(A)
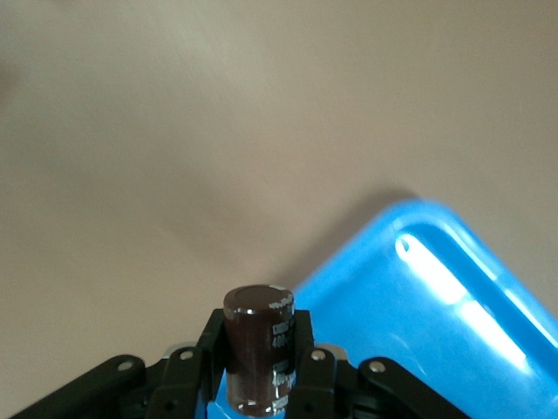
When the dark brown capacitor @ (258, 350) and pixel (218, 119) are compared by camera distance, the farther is pixel (218, 119).
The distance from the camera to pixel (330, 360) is 114 millimeters.
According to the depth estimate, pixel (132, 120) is 272 millimeters from the camera.
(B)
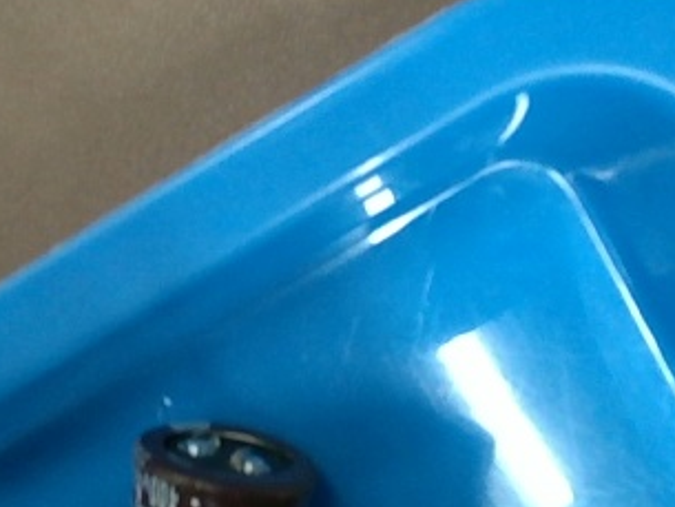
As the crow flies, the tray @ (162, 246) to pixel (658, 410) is 93 millimeters.
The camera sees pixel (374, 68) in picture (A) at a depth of 251 millimeters.
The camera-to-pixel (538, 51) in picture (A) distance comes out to 239 millimeters.
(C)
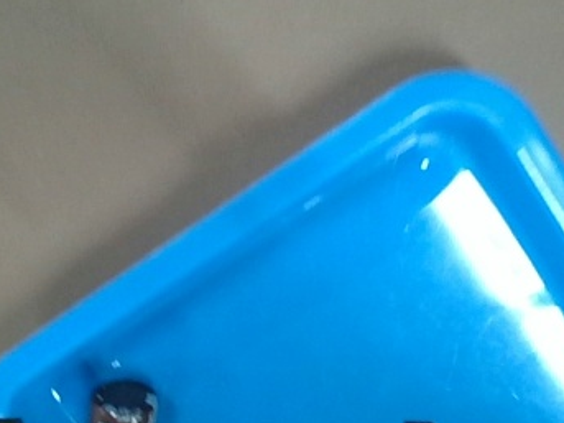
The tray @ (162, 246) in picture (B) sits 115 millimeters from the camera.
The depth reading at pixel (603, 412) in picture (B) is 155 millimeters.
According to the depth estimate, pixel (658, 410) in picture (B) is 156 millimeters from the camera.
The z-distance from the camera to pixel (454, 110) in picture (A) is 248 millimeters.
